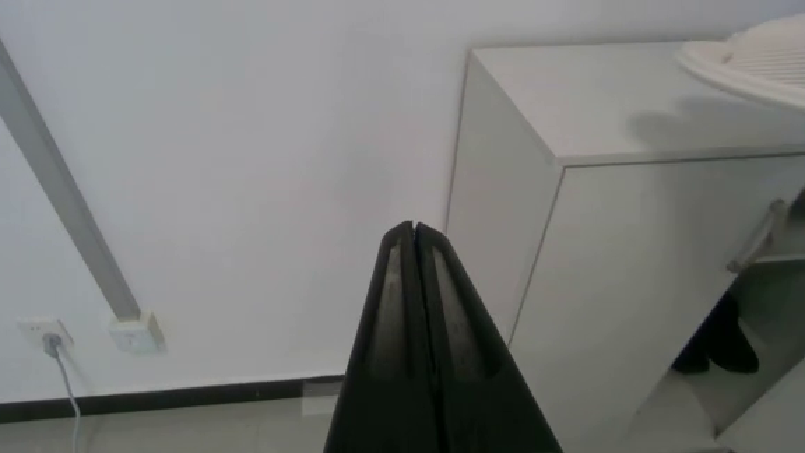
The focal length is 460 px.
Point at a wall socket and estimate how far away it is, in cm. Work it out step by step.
Position in the image: (35, 327)
Edge pixels: (23, 333), (66, 331)
Size in the image = sqrt((66 - 23)**2 + (333 - 331)**2) = 43 px
Physical size ~ 7.0 cm
Distance from the camera = focal length * physical size / size in the image = 460 * 7.0 / 43 = 74.9 cm
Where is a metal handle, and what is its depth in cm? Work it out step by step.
Position in the image: (767, 235)
Edge pixels: (737, 273), (787, 204)
Size in the image = sqrt((787 - 737)**2 + (273 - 204)**2) = 85 px
Physical size ~ 8.0 cm
Distance from the camera = focal length * physical size / size in the image = 460 * 8.0 / 85 = 43.3 cm
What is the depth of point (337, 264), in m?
0.747
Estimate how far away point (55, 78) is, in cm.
53.2
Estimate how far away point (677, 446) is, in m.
0.812
